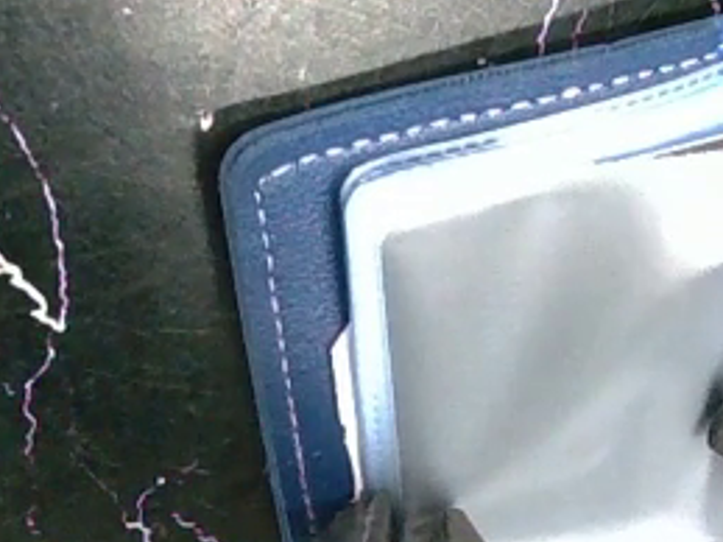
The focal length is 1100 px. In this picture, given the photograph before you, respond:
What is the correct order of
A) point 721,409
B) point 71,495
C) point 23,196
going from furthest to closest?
point 721,409
point 71,495
point 23,196

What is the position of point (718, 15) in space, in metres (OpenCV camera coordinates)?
(0.042, -0.030, 0.129)

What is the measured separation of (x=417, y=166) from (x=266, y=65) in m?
0.02

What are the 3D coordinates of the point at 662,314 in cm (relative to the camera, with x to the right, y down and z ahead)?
(3.9, 0.6, 13.8)

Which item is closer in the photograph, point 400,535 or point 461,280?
point 461,280

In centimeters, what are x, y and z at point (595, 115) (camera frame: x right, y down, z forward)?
(2.6, -1.7, 12.0)

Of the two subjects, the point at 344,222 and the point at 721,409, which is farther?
the point at 721,409

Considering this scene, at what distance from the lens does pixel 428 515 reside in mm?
144

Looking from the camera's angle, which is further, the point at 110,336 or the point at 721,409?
the point at 721,409

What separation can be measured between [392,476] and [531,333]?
2.5 centimetres

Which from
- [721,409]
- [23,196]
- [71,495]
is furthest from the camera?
[721,409]

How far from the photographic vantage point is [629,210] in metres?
0.13

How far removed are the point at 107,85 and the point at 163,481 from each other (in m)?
0.05

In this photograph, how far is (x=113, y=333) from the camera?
118 millimetres

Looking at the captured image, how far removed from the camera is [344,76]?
113 mm

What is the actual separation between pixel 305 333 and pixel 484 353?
22mm

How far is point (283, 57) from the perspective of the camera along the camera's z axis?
11.0 centimetres

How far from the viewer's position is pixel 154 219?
113mm

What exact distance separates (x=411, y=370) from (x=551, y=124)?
32 millimetres

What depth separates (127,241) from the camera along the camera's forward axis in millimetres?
113

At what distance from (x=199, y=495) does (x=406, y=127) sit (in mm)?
54

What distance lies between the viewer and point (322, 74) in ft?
0.37

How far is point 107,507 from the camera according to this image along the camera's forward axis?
13.1 cm
